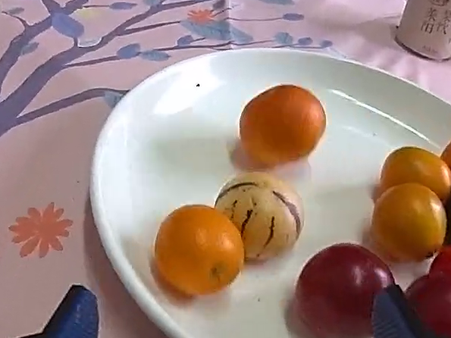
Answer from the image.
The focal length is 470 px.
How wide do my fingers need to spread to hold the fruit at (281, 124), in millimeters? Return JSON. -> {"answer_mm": 49}
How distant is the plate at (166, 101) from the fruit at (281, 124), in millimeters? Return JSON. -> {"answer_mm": 69}
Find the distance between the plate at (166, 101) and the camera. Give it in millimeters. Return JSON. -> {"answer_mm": 265}
